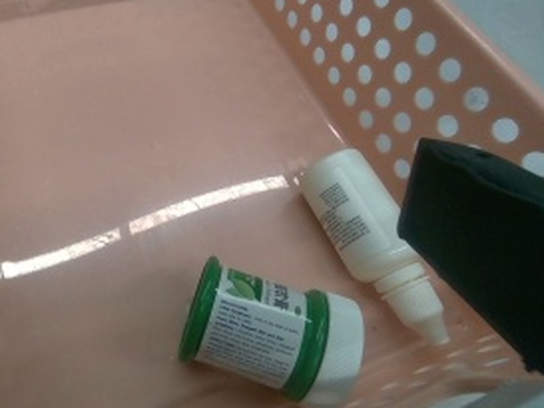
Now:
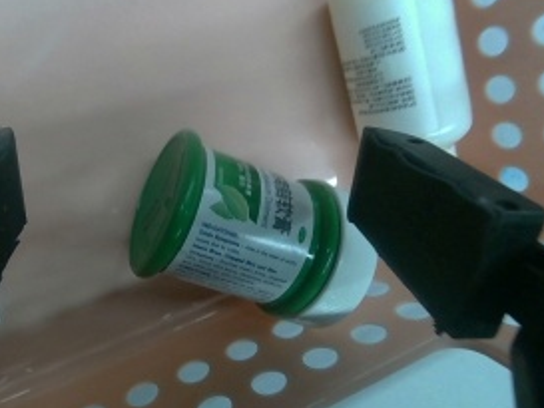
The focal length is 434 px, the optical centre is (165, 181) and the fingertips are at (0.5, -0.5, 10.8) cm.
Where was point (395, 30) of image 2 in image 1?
[339, 189]
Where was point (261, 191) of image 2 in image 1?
[263, 284]
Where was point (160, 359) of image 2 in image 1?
out of view
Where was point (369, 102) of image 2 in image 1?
[341, 239]
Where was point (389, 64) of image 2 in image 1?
[343, 210]
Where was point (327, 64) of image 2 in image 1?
[312, 228]
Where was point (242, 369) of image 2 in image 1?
out of view
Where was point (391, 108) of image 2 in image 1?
[355, 238]
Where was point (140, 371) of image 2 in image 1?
out of view
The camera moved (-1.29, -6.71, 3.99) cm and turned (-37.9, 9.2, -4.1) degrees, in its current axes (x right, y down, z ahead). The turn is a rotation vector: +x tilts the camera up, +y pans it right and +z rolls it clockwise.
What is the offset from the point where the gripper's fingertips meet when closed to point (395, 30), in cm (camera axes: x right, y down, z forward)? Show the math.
Match in image 1: (339, 189)
Lens distortion: small
Without the rotation = (339, 189) rotated by (37.9, -9.2, 4.1) degrees = (300, -121)
Shift in y = -121 - 30 = -151 px
Pixels from centre = -121 - 181 = -302 px
Depth = (focal length * move down - pixels from centre * move ahead) / shift = (434 * (-6.71) - (-302) * 3.99) / (-151) = (-2912.14 - (-1204.98)) / (-151) = -1707.16 / (-151) = 11.3 cm
Right of the camera = (x - centre x) * depth / focal length = (395 - 165) * 11.3 / 434 = 6.0 cm
Down from the camera = (y - centre y) * depth / focal length = (30 - 181) * 11.3 / 434 = -3.9 cm
From the fingertips = (right, down, depth) - fingertips = (6.0, -3.9, 11.3) - (0.5, -0.5, 10.8) = (5.5, -3.4, 0.5) cm
Between the fingers? no
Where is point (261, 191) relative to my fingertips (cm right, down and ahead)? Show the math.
Match in image 1: (263, 284)
Lens distortion: small
Without the rotation = (263, 284) rotated by (37.9, -9.2, 4.1) degrees = (196, -12)
Shift in y = -12 - 191 = -203 px
Pixels from centre = -12 - 181 = -193 px
Depth = (focal length * move down - pixels from centre * move ahead) / shift = (434 * (-6.71) - (-193) * 3.99) / (-203) = (-2912.14 - (-770.07)) / (-203) = -2142.07 / (-203) = 10.6 cm
Right of the camera = (x - centre x) * depth / focal length = (261 - 165) * 10.6 / 434 = 2.3 cm
Down from the camera = (y - centre y) * depth / focal length = (191 - 181) * 10.6 / 434 = 0.2 cm
From the fingertips = (right, down, depth) - fingertips = (2.3, 0.2, 10.6) - (0.5, -0.5, 10.8) = (1.8, 0.7, -0.2) cm
Between the fingers? yes
